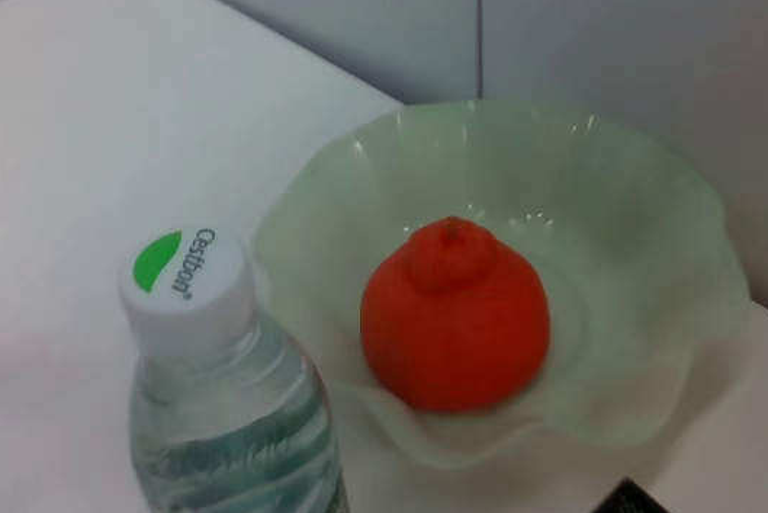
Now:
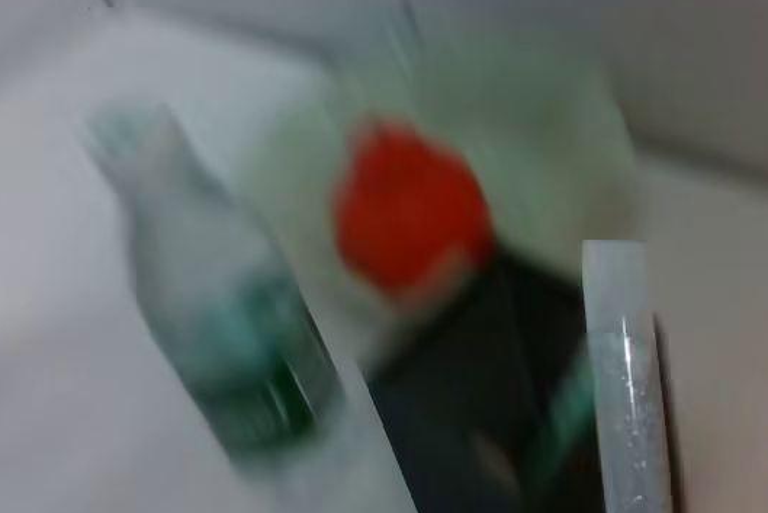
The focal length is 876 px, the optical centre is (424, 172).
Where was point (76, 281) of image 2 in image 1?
[54, 356]
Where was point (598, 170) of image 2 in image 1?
[697, 355]
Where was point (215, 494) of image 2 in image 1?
out of view
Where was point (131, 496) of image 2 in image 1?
out of view
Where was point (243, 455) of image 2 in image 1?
out of view
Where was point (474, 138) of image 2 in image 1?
[549, 274]
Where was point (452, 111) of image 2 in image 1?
[524, 230]
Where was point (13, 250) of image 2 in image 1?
out of view
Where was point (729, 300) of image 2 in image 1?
out of view
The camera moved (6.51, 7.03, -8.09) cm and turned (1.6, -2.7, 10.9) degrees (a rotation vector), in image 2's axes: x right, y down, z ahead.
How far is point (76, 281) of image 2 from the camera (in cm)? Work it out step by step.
Match in image 1: (54, 356)
Lens distortion: small
Corrected for the turn = (54, 356) rotated by (-1.6, 2.7, -10.9) degrees = (142, 440)
Shift in y = 440 − 281 = 159 px
Pixels from centre = 440 − 172 = 268 px
Depth = (focal length × move down − pixels from centre × move ahead) / shift = (876 × 7.03 − 268 × (-8.09)) / 159 = (6158.28 − (-2168.12)) / 159 = 8326.4 / 159 = 52.4 cm
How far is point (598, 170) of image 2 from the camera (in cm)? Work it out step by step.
Match in image 1: (697, 355)
Lens distortion: small
Corrected for the turn = (697, 355) rotated by (-1.6, 2.7, -10.9) degrees = (777, 324)
Shift in x = 777 − 598 = 179 px
Pixels from centre = 777 − 424 = 353 px
Depth = (focal length × move right − pixels from centre × move ahead) / shift = (876 × 6.51 − 353 × (-8.09)) / 179 = (5702.76 − (-2855.77)) / 179 = 8558.53 / 179 = 47.8 cm
